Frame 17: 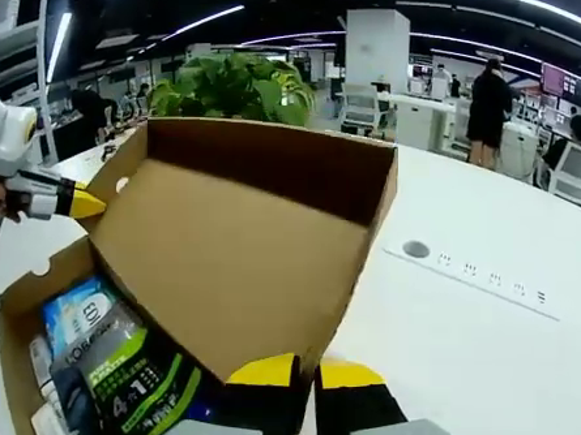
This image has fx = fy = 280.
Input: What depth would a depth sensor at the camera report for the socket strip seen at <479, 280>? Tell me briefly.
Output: It's about 302 mm away.
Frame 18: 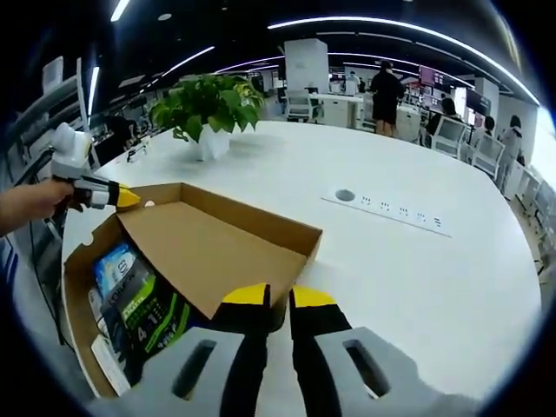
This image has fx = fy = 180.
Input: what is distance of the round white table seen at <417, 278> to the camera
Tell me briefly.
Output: Looks like 190 mm.
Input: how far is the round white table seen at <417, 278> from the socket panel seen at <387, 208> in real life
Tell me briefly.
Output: ~159 mm
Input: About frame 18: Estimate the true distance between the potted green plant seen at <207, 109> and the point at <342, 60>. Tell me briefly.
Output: That's roughly 6441 mm.
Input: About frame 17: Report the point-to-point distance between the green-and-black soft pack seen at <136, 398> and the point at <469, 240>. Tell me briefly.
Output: Roughly 481 mm.
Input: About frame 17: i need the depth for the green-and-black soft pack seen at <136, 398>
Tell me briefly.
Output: Around 133 mm.
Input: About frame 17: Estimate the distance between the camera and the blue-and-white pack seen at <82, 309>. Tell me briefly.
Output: It's about 232 mm away.
